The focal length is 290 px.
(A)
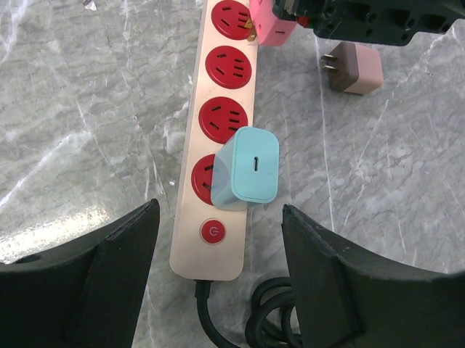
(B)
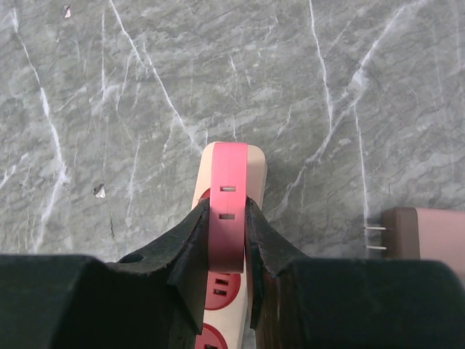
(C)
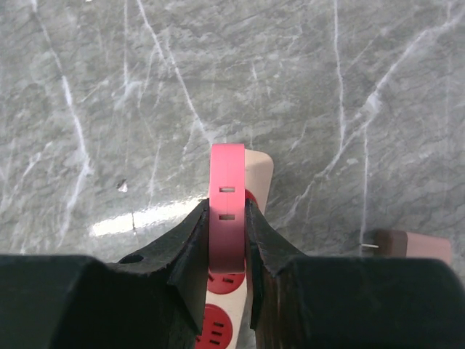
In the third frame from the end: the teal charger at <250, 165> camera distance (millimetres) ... 154
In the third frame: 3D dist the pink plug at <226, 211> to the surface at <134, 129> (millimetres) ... 172
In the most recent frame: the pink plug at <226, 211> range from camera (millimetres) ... 129
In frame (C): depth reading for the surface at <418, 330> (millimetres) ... 29
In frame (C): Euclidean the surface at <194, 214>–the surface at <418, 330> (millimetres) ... 103
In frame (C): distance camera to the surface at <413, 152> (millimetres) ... 237
